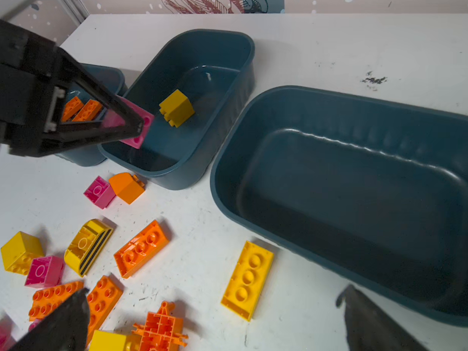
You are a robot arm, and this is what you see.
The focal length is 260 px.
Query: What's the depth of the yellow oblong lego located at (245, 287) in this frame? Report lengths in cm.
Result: 25.7
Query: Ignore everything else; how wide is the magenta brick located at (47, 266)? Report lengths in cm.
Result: 4.2
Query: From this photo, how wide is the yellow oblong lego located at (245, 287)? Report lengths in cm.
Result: 3.2
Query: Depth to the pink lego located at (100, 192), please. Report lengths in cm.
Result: 36.3
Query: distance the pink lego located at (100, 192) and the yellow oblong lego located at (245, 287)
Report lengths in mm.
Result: 233
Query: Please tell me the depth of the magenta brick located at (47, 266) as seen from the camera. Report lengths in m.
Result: 0.330
